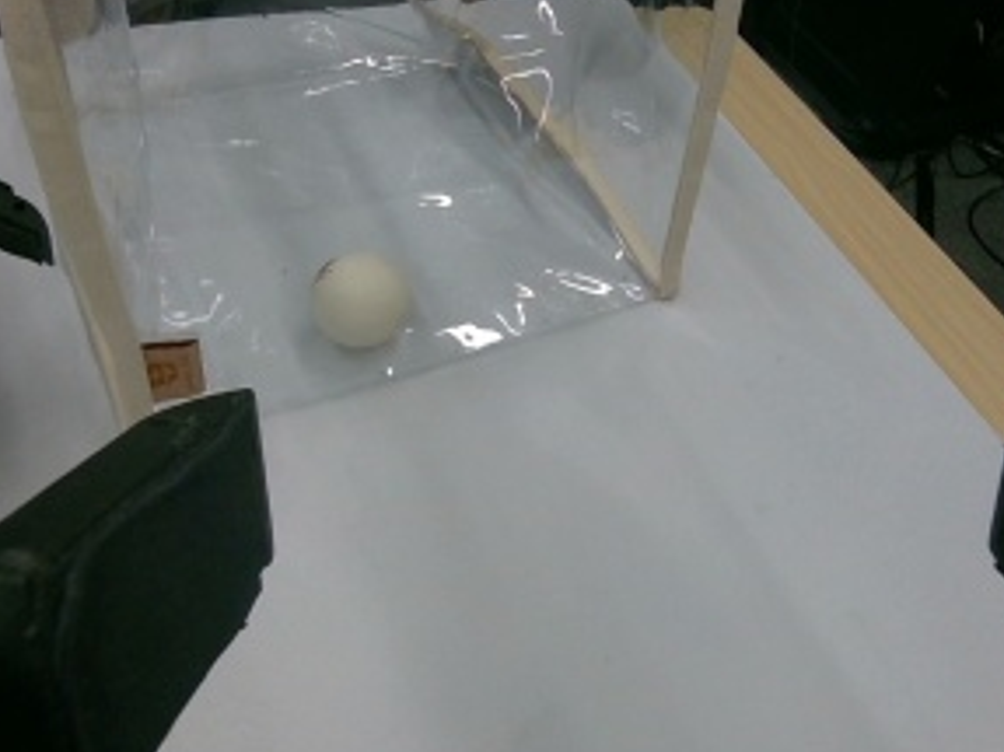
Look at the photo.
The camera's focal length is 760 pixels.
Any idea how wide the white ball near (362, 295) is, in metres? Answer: About 0.039 metres
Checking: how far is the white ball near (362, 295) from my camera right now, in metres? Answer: About 0.307 metres
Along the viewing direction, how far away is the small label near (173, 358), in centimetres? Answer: About 25.1 centimetres
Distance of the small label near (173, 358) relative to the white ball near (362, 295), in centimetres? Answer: About 7.8 centimetres
